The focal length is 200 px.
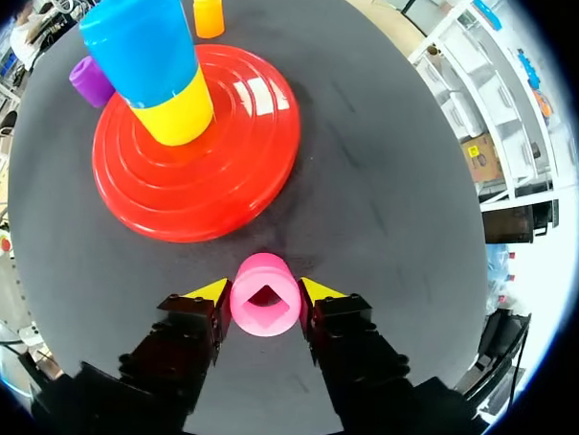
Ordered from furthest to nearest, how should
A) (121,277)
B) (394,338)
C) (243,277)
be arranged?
(394,338) → (121,277) → (243,277)

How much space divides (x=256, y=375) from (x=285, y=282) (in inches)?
4.55

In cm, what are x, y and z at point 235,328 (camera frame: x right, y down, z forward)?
(-3.9, 8.5, 13.3)

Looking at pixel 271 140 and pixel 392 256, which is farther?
pixel 392 256

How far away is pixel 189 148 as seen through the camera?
11.3 cm

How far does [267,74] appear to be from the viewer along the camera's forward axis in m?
0.13

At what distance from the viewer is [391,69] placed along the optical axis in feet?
0.59

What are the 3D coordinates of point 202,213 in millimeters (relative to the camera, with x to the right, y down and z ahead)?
(-52, -2, 113)

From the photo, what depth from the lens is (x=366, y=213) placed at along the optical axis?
15.9 cm

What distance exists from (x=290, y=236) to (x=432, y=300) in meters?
0.18

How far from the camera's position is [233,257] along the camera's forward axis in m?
0.14

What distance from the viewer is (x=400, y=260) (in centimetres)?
16.4

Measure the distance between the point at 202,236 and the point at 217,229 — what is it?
0.036 ft

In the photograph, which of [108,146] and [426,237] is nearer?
[108,146]

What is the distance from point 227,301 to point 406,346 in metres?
0.21

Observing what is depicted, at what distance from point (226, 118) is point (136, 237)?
11.1 cm

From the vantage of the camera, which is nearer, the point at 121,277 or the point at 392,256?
the point at 121,277

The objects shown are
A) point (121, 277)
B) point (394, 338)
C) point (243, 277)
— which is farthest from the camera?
point (394, 338)

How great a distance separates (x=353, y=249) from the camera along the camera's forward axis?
155mm

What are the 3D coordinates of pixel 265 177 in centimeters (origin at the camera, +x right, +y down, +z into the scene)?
(-1.4, -2.4, 12.1)

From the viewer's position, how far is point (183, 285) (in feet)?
0.42

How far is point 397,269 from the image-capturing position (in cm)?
16.3

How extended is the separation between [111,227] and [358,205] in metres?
0.20
